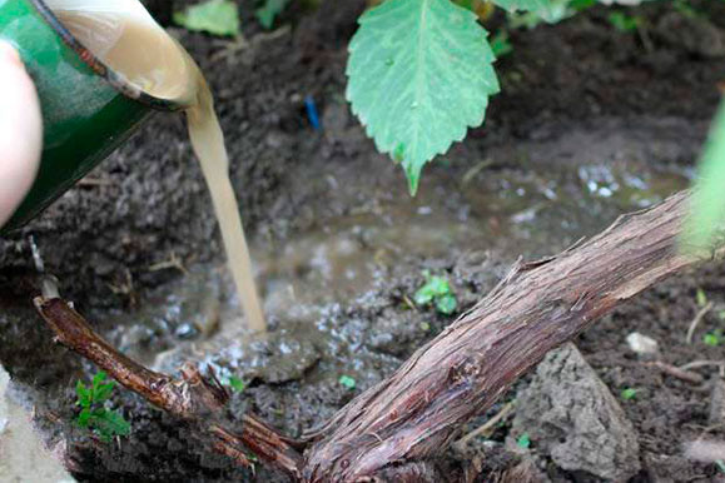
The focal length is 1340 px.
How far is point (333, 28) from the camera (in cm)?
76.9
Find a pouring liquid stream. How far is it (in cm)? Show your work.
Position in the image: (202, 120)
Opposite edges: (117, 13), (264, 328)
Span in the image = √((264 − 117)² + (328 − 13)²) = 348 px
Real span ≈ 14.5 cm
Distance = focal length × real span ÷ span in the image = 1340 × 14.5 ÷ 348 = 55.8 cm
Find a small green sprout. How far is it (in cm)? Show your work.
Position in the image: (99, 409)
Opposite edges: (80, 381), (112, 438)
Span in the image = √((112 − 80)² + (438 − 381)²) = 65 px
Real span ≈ 2.7 cm
Distance = focal length × real span ÷ span in the image = 1340 × 2.7 ÷ 65 = 55.7 cm
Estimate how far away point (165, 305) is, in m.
0.683
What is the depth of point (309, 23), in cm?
76.3
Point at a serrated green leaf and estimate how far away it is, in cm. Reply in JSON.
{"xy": [420, 74], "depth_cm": 58.6}
